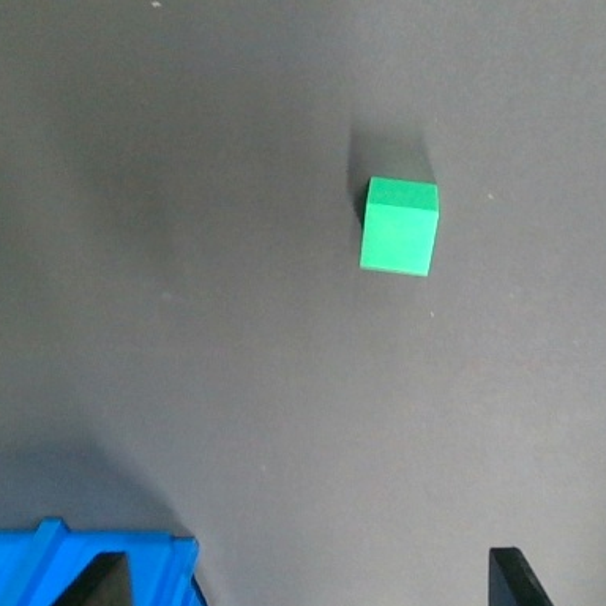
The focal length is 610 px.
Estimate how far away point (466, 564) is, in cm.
51.9
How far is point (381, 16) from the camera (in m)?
0.272
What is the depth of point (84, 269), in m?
0.368
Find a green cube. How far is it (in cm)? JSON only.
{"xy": [403, 209], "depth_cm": 29.3}
